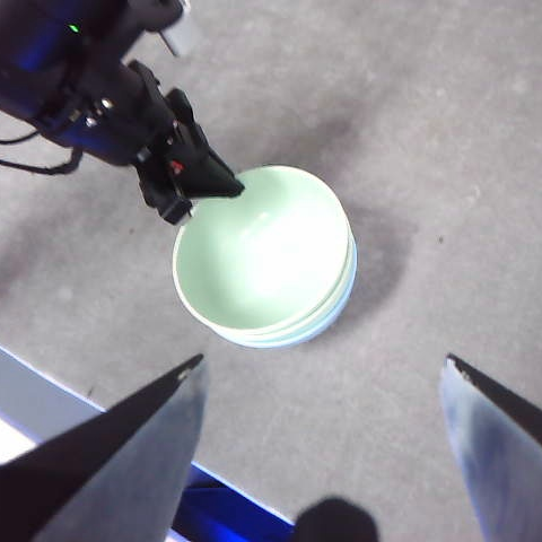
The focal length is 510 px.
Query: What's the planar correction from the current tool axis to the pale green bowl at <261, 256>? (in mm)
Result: 54 to the left; 73 down
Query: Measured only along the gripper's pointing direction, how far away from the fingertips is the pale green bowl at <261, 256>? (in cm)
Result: 28.7
